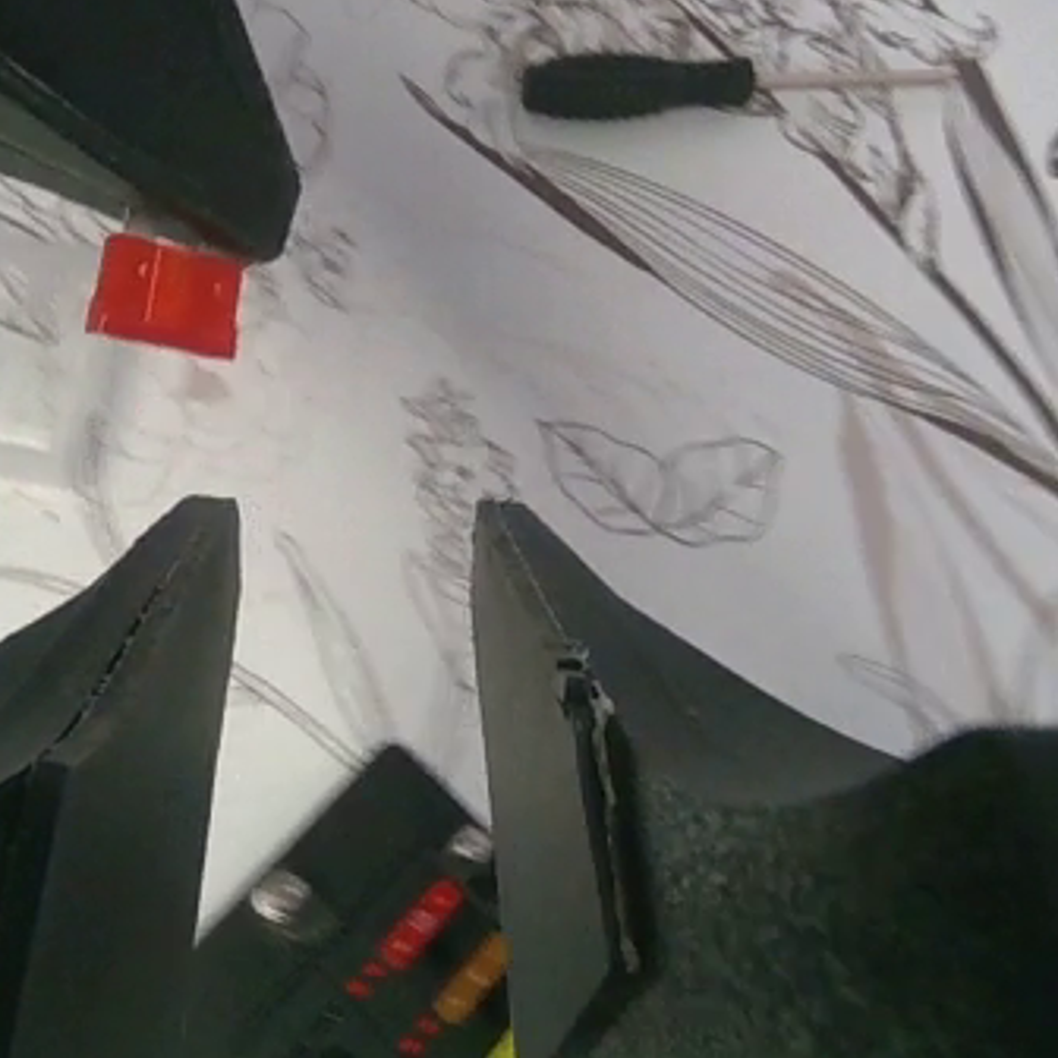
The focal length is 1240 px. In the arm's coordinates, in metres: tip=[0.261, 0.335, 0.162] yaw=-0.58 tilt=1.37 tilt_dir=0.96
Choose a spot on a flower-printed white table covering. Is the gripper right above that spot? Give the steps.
Flower-printed white table covering: pixel (807, 357)
Going straight down, the gripper lands at: (256, 772)
Gap right in the picture ≈ 0.151 m
Gap up in the picture ≈ 0.118 m
Picture right, in the arm's axes = (cos(yaw), sin(yaw)) = (cos(-0.58), sin(-0.58)) = (0.836, -0.548)
Picture up, in the arm's axes = (-sin(yaw), cos(yaw)) = (0.548, 0.836)
Move = gap right * picture right + gap up * picture up = 0.151 * (0.836, -0.548) + 0.118 * (0.548, 0.836) = (0.191, 0.016) m
Target = tip + move = (0.261, 0.335) + (0.191, 0.016) = (0.452, 0.351) m
Length of the move = sqrt(0.191^2 + 0.016^2) = 0.192 m
Lined up (within 0.02 m)? 0.192 >= 0.02, so no
